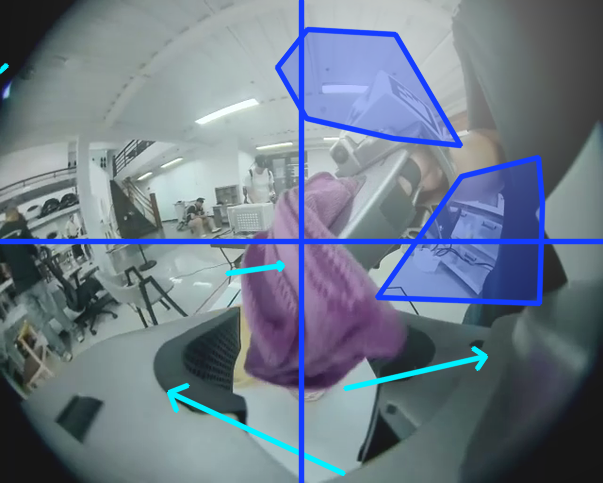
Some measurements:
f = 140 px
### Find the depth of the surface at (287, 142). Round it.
14 feet

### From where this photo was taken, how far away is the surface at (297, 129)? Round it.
13 feet

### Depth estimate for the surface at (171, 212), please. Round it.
15 feet

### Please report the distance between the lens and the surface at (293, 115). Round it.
10 feet

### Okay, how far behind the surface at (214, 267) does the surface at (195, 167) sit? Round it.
6 feet

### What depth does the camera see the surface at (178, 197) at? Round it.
15 feet

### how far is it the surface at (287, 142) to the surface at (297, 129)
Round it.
2 feet

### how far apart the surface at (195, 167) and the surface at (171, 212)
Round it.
7 feet

